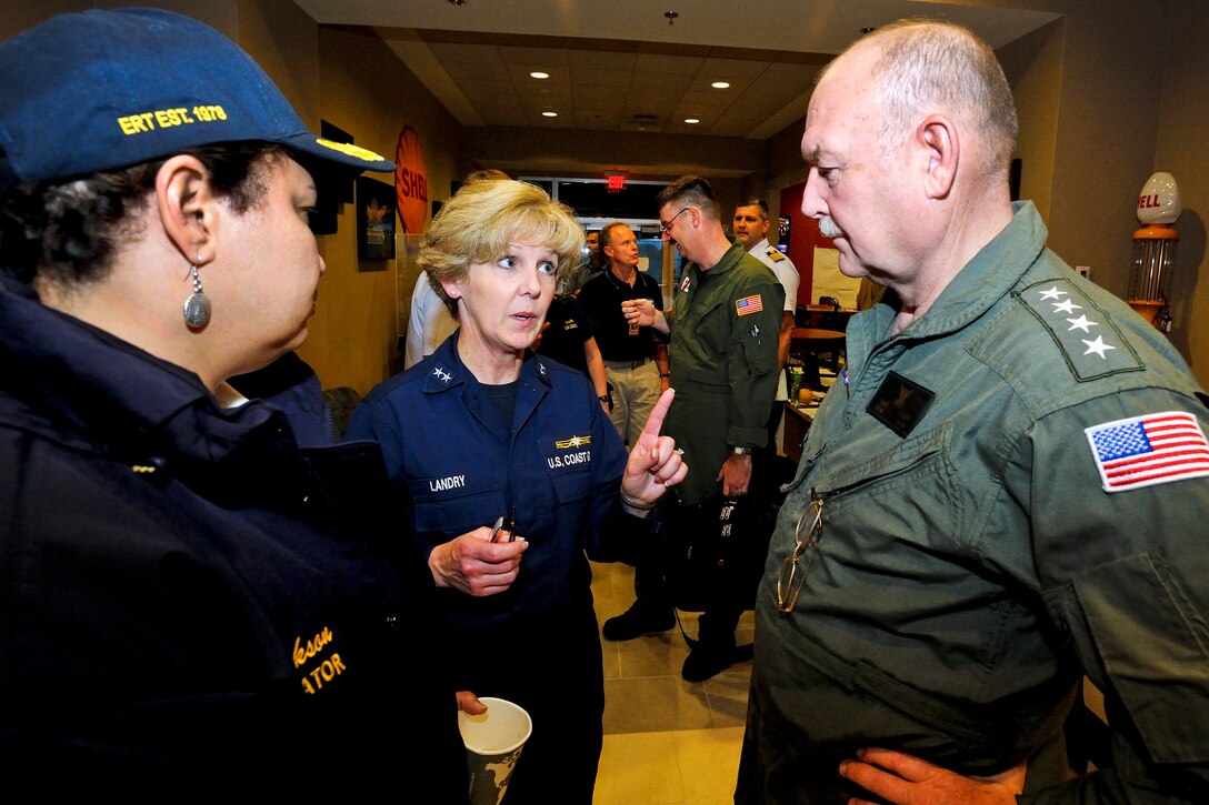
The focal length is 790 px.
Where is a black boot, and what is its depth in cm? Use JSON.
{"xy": [639, 622], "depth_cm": 259.9}
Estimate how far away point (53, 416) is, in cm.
76.5
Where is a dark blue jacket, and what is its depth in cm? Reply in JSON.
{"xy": [507, 481], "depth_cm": 139.3}
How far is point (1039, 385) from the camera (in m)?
0.91
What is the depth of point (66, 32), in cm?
78.5
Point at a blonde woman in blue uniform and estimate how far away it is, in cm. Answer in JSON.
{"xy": [519, 481], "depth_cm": 139.7}
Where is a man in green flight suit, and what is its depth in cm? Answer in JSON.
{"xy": [709, 394], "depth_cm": 248.7}
